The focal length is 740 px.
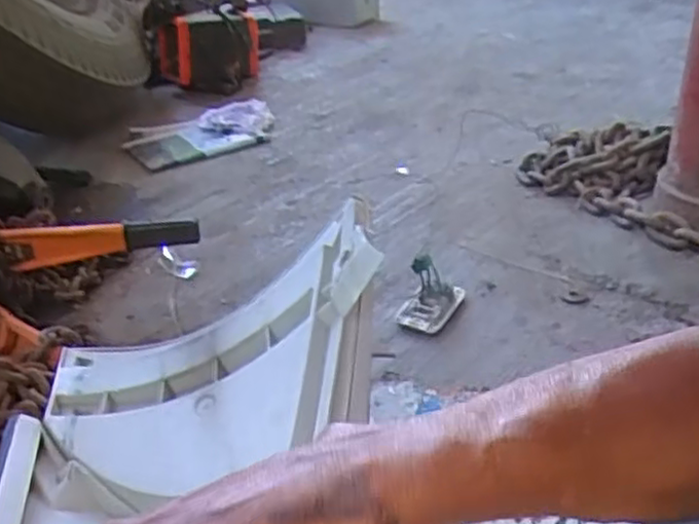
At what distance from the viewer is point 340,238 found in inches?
29.53

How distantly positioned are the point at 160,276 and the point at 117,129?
0.49m

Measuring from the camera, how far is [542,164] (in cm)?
124.8

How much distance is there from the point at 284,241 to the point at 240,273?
0.11 metres

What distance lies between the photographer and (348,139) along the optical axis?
1456mm

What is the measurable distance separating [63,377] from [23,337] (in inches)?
9.27

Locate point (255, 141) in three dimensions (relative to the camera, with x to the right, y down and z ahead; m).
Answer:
(-0.188, -0.241, 1.469)

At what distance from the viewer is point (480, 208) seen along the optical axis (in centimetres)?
122.6

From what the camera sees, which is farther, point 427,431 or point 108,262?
point 108,262

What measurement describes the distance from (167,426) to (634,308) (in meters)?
0.63

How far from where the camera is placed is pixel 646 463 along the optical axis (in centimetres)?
29.6

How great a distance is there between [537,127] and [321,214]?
441mm

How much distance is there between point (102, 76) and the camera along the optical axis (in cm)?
134.1

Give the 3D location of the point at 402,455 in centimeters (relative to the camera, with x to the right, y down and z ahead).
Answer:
(1.9, 7.0, 26.8)

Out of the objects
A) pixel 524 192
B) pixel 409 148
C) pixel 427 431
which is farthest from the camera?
pixel 409 148

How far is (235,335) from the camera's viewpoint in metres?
0.72

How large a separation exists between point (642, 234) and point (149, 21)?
1.23 meters

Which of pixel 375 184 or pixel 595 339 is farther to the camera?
pixel 375 184

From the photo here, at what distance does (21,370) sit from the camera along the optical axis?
819 millimetres

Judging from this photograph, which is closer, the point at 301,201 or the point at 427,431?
the point at 427,431

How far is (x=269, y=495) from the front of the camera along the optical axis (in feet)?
0.84

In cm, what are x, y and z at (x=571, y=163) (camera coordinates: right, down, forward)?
(35.6, -15.8, 119.4)

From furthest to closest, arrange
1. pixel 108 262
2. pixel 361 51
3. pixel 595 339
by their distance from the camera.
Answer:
pixel 361 51, pixel 108 262, pixel 595 339
